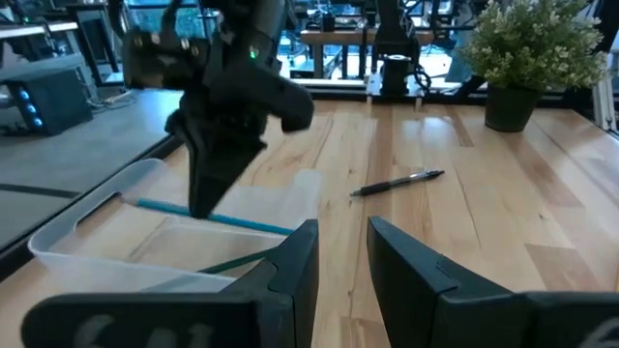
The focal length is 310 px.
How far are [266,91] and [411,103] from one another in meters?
0.584

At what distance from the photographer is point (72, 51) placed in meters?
3.334

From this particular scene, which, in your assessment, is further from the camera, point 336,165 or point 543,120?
point 543,120

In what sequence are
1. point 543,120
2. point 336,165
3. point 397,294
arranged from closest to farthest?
point 397,294
point 336,165
point 543,120

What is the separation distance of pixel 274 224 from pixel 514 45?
0.453 metres

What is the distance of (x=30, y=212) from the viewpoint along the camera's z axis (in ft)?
5.987

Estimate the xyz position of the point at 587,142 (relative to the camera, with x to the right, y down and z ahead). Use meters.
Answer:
(0.458, -0.058, 0.516)

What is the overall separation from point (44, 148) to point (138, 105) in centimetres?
110.7

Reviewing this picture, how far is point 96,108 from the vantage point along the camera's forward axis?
3.371 meters

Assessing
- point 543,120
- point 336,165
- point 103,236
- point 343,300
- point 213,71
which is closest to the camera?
point 213,71

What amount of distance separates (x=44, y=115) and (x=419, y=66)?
331.1cm

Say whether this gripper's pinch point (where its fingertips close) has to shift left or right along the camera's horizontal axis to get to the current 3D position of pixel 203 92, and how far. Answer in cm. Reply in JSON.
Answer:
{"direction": "left", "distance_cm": 9.0}

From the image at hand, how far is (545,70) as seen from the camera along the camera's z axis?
0.451 m

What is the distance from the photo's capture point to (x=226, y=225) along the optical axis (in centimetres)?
35.4

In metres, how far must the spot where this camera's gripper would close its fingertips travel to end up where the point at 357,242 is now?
0.225

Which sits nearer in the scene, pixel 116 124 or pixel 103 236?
pixel 103 236

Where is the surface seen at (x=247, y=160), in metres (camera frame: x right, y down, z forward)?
(-0.054, -0.013, 0.257)

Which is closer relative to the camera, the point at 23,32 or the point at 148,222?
the point at 148,222

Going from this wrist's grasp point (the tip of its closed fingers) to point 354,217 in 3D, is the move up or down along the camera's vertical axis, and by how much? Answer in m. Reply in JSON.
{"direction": "down", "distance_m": 0.028}

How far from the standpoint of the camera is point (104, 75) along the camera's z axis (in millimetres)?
3727

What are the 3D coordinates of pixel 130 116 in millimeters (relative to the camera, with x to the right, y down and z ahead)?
(-1883, -629, 3209)

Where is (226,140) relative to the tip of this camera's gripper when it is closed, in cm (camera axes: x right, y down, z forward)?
(-7.6, -4.7, 13.3)

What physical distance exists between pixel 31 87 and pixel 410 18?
3.270 metres

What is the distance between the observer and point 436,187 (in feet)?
1.349

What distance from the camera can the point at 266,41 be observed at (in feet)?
0.847

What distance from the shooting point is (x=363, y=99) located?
735mm

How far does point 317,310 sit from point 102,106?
403.7 cm
